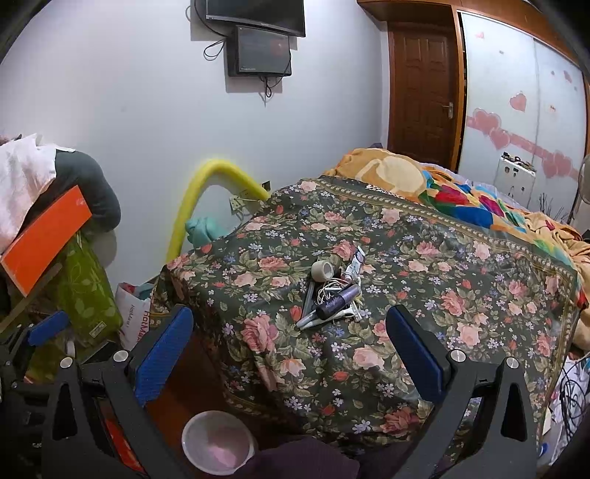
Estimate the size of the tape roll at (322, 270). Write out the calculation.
Actual span ≈ 3.9 cm
Edge pixels: (322, 260), (322, 282)
Span in the image = 282 - 260 = 22 px
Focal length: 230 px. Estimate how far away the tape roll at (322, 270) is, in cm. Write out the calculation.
Depth = focal length * actual span / span in the image = 230 * 3.9 / 22 = 40.8 cm
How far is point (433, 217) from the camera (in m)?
0.513
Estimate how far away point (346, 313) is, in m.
0.351
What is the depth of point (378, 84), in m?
2.048
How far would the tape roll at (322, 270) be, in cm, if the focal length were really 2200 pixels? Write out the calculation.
Depth = focal length * actual span / span in the image = 2200 * 3.9 / 22 = 390.0 cm
